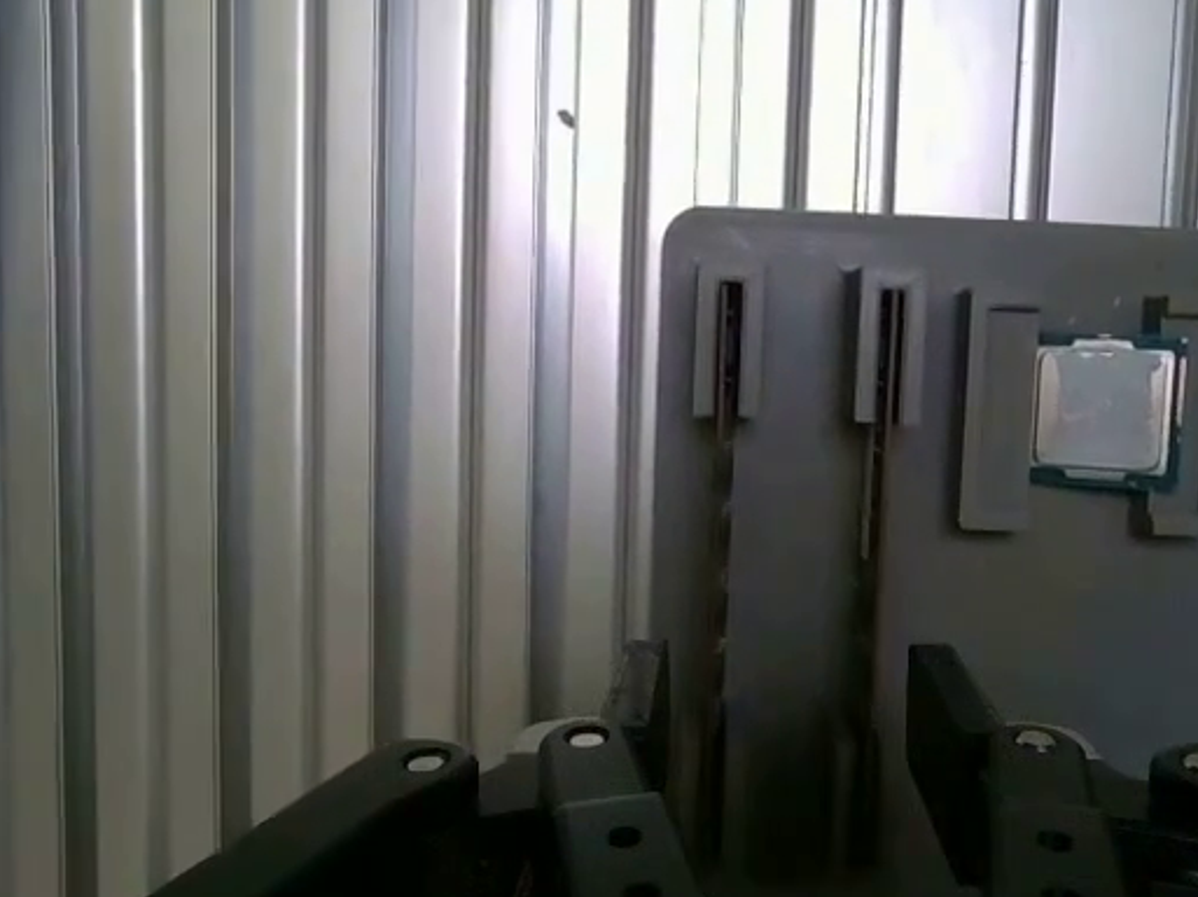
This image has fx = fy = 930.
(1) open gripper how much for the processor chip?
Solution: Edge to edge, the processor chip spans 3.3 centimetres.
